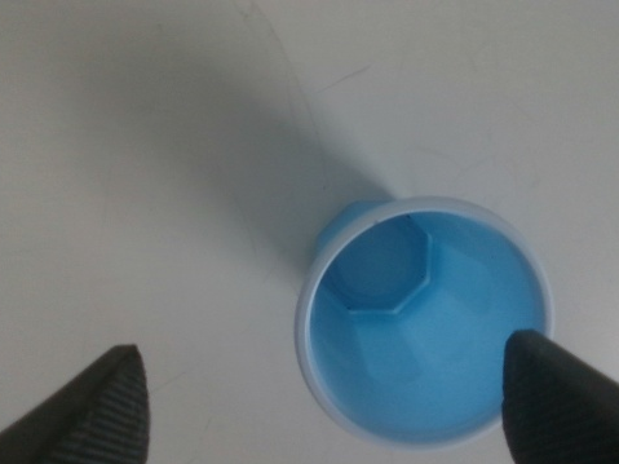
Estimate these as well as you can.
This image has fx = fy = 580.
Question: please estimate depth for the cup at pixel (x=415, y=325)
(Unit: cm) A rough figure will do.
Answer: 21

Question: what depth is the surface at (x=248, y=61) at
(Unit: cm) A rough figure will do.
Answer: 21

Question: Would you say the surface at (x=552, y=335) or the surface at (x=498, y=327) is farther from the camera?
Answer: surface at (x=552, y=335)

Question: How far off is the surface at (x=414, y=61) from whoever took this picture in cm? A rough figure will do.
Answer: 22

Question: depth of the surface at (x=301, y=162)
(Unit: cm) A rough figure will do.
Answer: 22

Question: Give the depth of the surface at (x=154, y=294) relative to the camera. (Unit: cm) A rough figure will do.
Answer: 22

